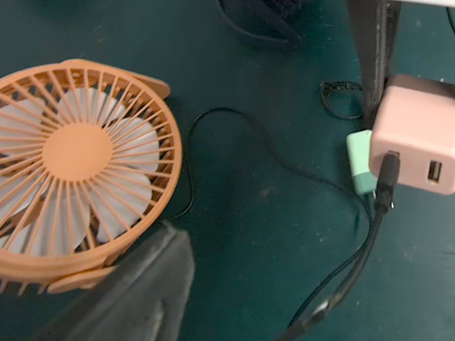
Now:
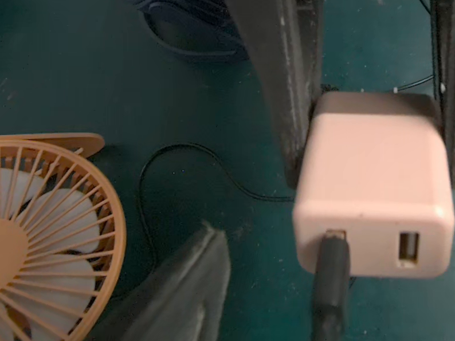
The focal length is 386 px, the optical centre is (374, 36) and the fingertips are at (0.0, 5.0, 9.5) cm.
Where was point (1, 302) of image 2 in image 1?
[88, 188]
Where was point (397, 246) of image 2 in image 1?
[428, 169]
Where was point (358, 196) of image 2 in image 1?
[409, 134]
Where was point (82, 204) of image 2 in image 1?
[150, 133]
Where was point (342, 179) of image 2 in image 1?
[401, 123]
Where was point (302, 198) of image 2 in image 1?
[377, 129]
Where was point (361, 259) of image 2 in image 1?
[406, 172]
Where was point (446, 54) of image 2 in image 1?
out of view
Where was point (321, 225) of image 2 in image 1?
[386, 147]
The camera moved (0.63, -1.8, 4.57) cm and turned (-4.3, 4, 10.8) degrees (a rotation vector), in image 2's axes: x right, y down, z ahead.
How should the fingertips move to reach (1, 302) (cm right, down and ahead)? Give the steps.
In image 1: (88, 188)
Lens distortion: small
With the camera's turn undone = (88, 188) rotated by (4.3, -4, -10.8) degrees = (87, 216)
Shift in x = 87 − 1 = 86 px
Pixels from centre = 87 − 374 = -287 px
Depth = (focal length × move right − pixels from centre × move ahead) / shift = (386 × 0.63 − (-287) × 4.57) / 86 = (243.18 − (-1311.59)) / 86 = 1554.77 / 86 = 18.1 cm
Right of the camera ≈ -17.5 cm
Down from the camera ≈ 11.8 cm
Offset = (right, down, depth) − fingertips = (-17.5, 11.8, 18.1) − (0.0, 5.0, 9.5) = (-17.5, 6.8, 8.6) cm
Between the fingers? no
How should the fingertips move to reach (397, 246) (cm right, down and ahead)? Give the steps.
In image 1: (428, 169)
Lens distortion: small
With the camera's turn undone = (428, 169) rotated by (4.3, -4, -10.8) degrees = (421, 127)
Shift in y = 127 − 246 = -119 px
Pixels from centre = 127 − 36 = 91 px
Depth = (focal length × move down − pixels from centre × move ahead) / shift = (386 × (-1.8) − 91 × 4.57) / (-119) = (-694.8 − 415.87) / (-119) = -1110.67 / (-119) = 9.3 cm
Right of the camera ≈ 0.6 cm
Down from the camera ≈ 4.7 cm
Offset = (right, down, depth) − fingertips = (0.6, 4.7, 9.3) − (0.0, 5.0, 9.5) = (0.6, -0.3, -0.2) cm
Between the fingers? yes
